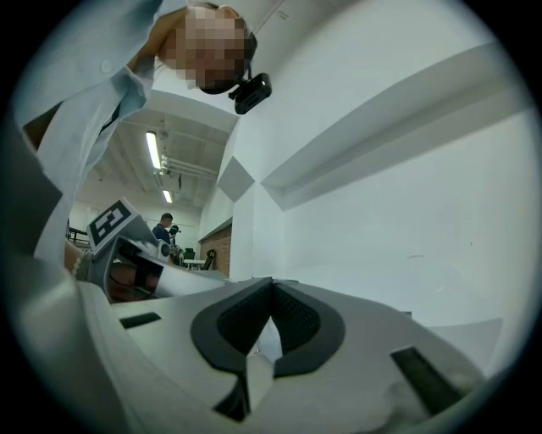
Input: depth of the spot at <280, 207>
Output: I'd say 74.0 centimetres.
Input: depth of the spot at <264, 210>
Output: I'd say 67.4 centimetres.
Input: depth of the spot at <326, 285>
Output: I'd say 43.6 centimetres.
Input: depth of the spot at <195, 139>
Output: I'd say 208.9 centimetres.
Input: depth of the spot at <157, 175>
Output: I'd say 289.9 centimetres.
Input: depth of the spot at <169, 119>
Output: I'd say 154.3 centimetres.
